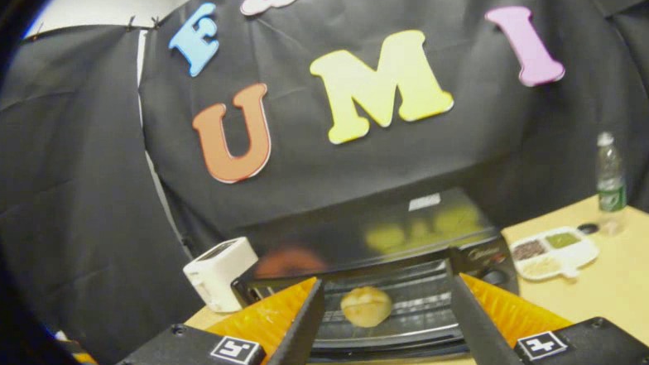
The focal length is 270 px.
Q: What is the depth separation between the spot at (365, 301) and the spot at (239, 48), the farther of the two?
A: Around 0.438 metres, I think.
Q: What is the depth separation between the spot at (435, 256) and the spot at (500, 205), the farther of the two?
A: Around 0.353 metres, I think.
Q: What is the depth value of the spot at (569, 189)?
A: Close to 0.510 metres.
Q: The spot at (291, 122) closer than 0.31 metres to the lens? (yes/no)
A: no
Q: How far is the spot at (518, 19) from me, looking through this camera?
A: It's 0.495 metres away.
Q: In three-dimensional space, how far apart are the spot at (239, 48) and the spot at (365, 301)?
A: approx 0.940 metres
Q: Checking: how far is the spot at (291, 122) from the spot at (500, 205)?
A: Roughly 0.651 metres.
